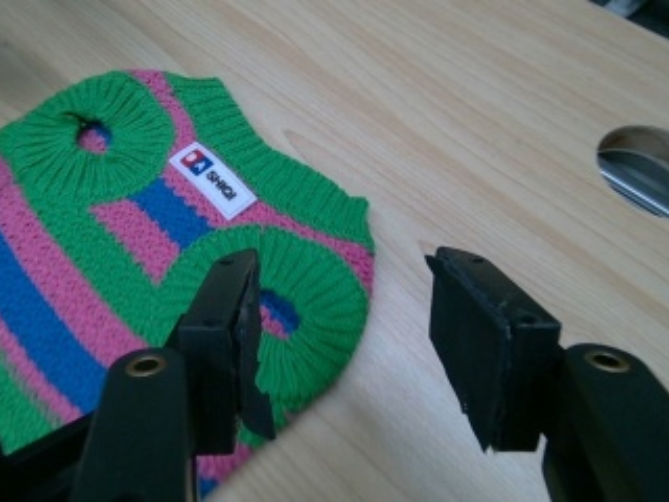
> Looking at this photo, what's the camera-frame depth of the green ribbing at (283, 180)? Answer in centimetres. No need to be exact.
Its depth is about 18 cm.
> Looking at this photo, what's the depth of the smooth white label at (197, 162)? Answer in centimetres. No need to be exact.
Its depth is about 18 cm.
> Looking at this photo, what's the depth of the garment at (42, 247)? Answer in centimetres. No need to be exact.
Its depth is about 16 cm.
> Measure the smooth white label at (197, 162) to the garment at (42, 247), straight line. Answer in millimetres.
It's about 64 mm.
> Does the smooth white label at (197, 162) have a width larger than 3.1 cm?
No
